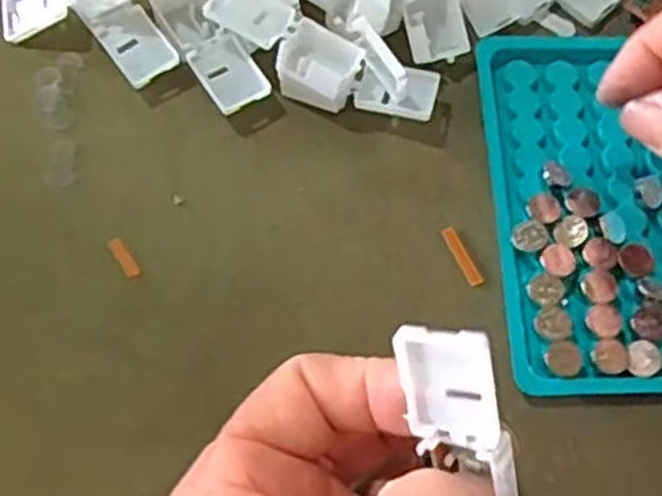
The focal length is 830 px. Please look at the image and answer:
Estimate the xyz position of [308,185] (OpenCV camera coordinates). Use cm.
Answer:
(-0.8, -2.2, 29.0)

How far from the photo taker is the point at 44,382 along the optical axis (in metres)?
0.26

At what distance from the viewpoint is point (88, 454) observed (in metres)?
0.25

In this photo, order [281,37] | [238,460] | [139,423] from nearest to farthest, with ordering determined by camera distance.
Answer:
[238,460] < [139,423] < [281,37]

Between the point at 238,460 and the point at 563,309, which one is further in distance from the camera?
the point at 563,309

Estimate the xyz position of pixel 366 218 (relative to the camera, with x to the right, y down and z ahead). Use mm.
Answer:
(12, -10, 286)

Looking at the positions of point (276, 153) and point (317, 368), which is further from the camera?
point (276, 153)

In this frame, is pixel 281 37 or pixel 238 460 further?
pixel 281 37

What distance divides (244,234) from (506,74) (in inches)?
4.39

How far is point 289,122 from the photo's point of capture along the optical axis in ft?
0.97

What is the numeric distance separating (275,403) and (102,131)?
0.14m

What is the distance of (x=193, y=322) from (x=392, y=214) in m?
0.08

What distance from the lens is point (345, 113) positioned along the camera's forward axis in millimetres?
298

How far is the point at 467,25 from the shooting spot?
1.014 feet

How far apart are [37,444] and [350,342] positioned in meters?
0.10

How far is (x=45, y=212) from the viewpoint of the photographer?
275mm

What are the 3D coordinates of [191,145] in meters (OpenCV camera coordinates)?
(-0.049, -0.036, 0.291)

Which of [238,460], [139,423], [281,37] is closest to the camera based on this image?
[238,460]

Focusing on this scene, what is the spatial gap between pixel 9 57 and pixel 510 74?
0.593ft

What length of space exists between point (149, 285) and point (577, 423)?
0.470 ft

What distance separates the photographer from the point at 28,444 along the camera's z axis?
0.817ft

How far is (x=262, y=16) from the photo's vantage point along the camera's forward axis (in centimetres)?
28.7

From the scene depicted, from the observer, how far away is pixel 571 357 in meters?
0.26
